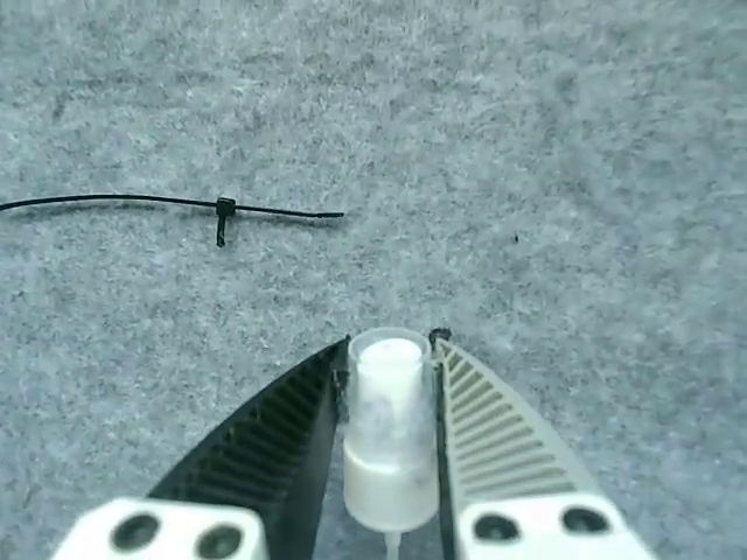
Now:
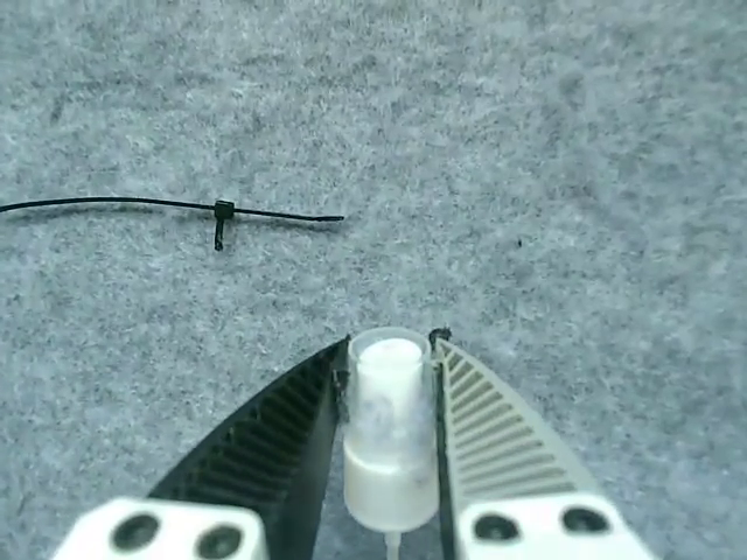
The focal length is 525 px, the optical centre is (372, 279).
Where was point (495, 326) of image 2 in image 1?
[493, 319]
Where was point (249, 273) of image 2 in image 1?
[250, 269]
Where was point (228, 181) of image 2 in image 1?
[229, 178]
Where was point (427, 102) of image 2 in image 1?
[425, 99]
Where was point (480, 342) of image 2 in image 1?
[478, 335]
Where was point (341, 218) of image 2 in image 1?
[341, 215]
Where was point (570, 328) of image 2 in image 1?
[566, 321]
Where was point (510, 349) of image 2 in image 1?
[507, 342]
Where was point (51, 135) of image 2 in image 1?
[54, 133]
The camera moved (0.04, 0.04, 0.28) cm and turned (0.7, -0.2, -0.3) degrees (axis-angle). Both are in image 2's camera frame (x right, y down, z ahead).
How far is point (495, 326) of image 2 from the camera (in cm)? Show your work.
In image 1: (493, 319)
Lens distortion: small
With the camera's turn undone = (493, 319) rotated by (-0.7, 0.2, 0.3) degrees = (495, 326)
Shift in x = 495 - 495 = 0 px, too small to triangulate
Depth ≈ 14.2 cm
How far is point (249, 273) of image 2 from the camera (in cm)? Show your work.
In image 1: (250, 269)
Lens distortion: small
With the camera's turn undone = (250, 269) rotated by (-0.7, 0.2, 0.3) degrees = (252, 275)
Shift in x = 252 - 249 = 3 px, too small to triangulate
Depth ≈ 15.3 cm
